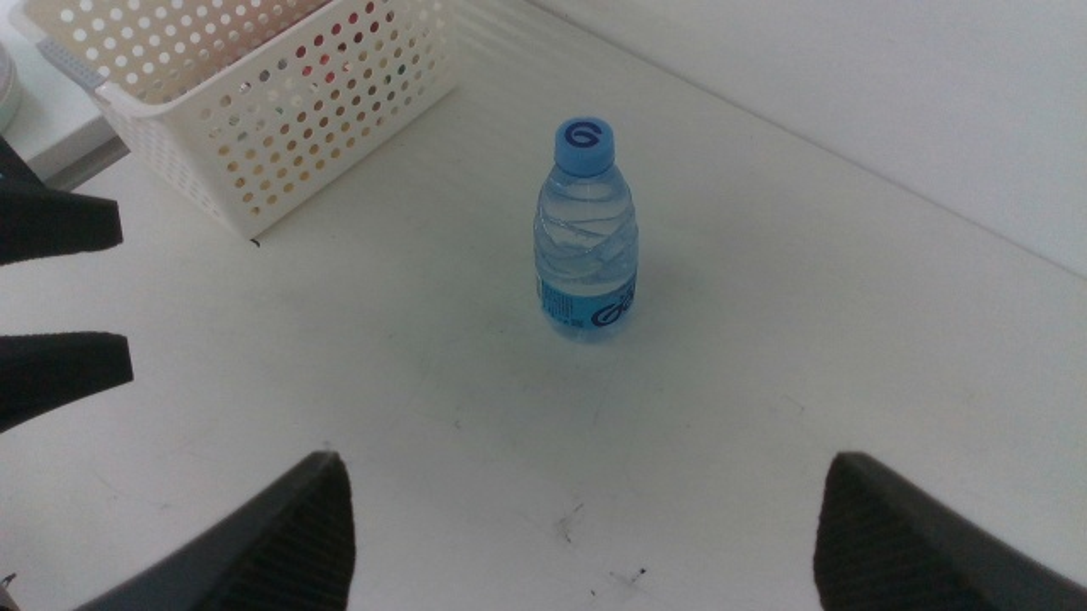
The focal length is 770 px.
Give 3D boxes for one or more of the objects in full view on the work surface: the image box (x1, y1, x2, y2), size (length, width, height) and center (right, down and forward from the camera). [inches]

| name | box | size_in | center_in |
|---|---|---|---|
| blue plastic water bottle | [533, 117, 639, 341] | [2.4, 1.4, 6.8] | [1.1, -1.3, 18.5] |

